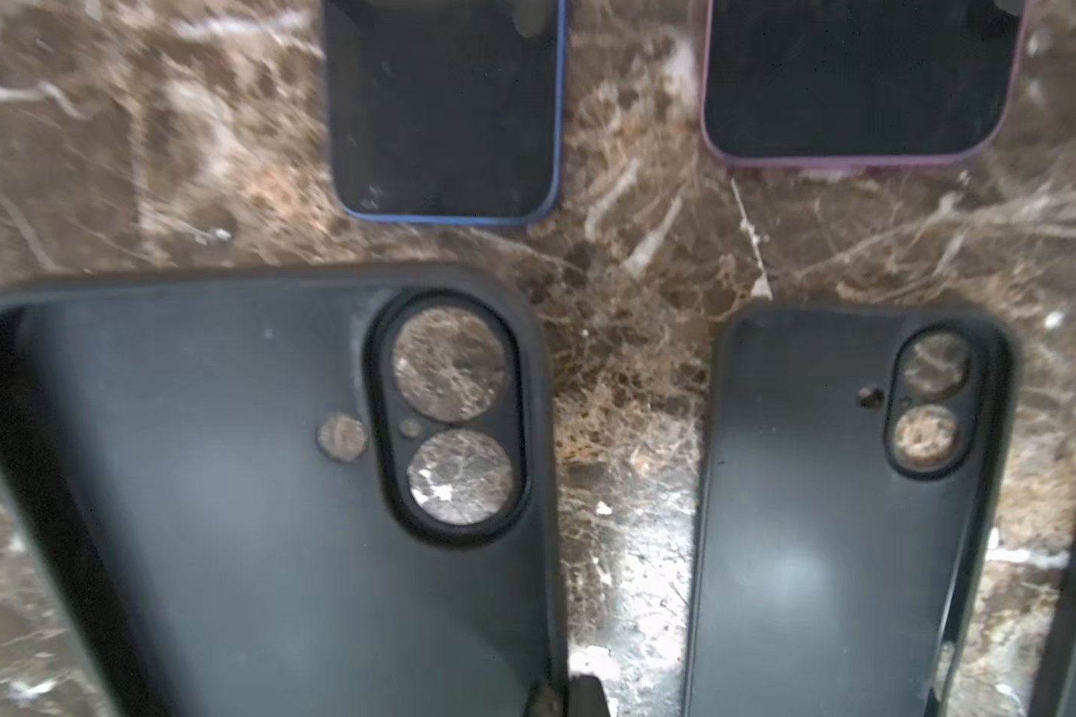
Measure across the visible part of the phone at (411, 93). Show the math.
Real size ≈ 7.1 cm
Opposite edges: (327, 93), (562, 93)
Size in the image = 562 - 327 = 235 px
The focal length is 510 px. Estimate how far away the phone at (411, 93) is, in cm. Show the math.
Distance from the camera = focal length × real size / size in the image = 510 × 7.1 / 235 = 15.4 cm
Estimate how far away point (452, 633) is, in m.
0.097
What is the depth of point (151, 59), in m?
0.164
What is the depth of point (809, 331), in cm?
14.1
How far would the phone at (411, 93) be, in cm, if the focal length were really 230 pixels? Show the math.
Distance from the camera = focal length × real size / size in the image = 230 × 7.1 / 235 = 6.9 cm
